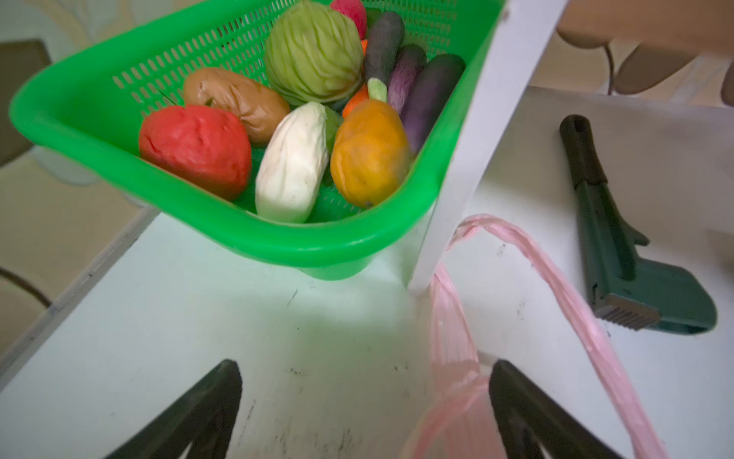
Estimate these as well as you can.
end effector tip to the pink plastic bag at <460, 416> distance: 8.6 cm
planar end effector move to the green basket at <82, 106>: left 19.2 cm, then up 8.0 cm
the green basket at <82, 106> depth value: 17.5 cm
